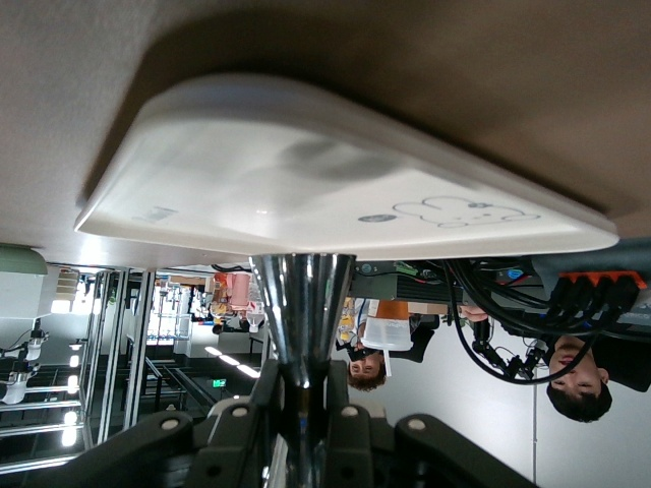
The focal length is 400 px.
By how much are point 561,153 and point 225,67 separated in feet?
0.341

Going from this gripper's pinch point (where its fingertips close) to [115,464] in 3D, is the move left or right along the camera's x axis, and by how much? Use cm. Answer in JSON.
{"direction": "left", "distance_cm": 4.1}

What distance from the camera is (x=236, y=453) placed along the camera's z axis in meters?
0.091

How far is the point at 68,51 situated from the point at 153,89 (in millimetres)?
19

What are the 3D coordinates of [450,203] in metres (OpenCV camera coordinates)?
(0.057, -0.021, 0.186)

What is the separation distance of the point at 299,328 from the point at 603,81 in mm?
109

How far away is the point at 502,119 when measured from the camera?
0.105m

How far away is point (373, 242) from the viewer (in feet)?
1.113

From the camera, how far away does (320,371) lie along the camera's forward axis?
14.1cm

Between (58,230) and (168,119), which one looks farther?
(58,230)

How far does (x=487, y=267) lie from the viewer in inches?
15.23

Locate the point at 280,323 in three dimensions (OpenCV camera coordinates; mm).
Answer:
(-17, 27, 140)

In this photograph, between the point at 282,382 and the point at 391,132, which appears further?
the point at 282,382

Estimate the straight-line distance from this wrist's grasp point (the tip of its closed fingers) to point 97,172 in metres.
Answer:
0.143

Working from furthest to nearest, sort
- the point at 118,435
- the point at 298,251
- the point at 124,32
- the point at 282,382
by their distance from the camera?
the point at 298,251
the point at 282,382
the point at 118,435
the point at 124,32

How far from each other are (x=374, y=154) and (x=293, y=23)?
0.037 m

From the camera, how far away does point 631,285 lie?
0.275 m

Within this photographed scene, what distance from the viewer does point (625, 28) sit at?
0.225ft

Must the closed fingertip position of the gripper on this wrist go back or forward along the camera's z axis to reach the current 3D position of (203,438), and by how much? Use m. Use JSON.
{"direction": "back", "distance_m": 0.053}

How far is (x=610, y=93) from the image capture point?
0.088 m

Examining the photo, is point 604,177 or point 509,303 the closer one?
point 604,177

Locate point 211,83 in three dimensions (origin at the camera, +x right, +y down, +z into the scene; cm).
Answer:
(-2.5, -3.5, 8.3)

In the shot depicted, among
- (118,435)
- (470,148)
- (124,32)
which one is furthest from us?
(470,148)

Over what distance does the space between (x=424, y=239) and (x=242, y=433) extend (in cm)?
21.6

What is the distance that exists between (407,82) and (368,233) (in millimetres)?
206

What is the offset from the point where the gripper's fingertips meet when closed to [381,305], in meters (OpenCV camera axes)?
(0.132, 0.069, 0.739)

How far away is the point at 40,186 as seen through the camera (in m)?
0.229
